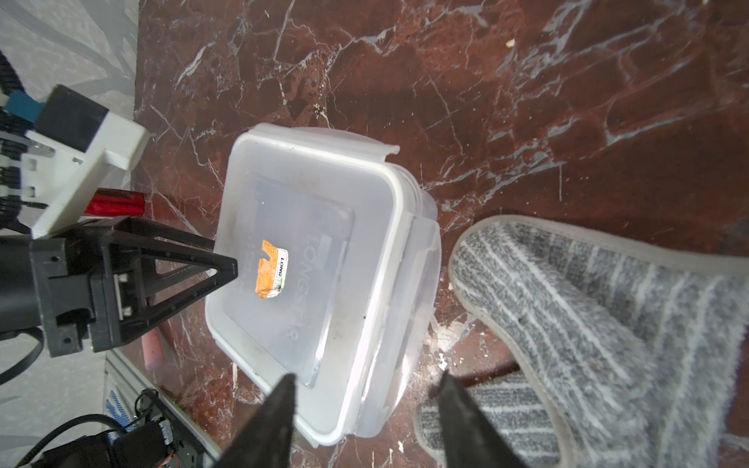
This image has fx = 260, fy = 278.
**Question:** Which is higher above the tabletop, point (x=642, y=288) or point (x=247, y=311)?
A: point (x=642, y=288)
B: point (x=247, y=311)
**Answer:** B: point (x=247, y=311)

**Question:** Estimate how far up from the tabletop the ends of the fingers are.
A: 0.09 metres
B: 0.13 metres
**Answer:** B: 0.13 metres

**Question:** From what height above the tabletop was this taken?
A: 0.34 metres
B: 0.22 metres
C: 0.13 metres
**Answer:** B: 0.22 metres

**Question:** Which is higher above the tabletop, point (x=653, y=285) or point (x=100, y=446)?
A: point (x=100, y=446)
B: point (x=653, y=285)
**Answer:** A: point (x=100, y=446)

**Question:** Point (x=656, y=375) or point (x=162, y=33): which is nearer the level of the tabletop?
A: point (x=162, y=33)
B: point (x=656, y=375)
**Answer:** A: point (x=162, y=33)

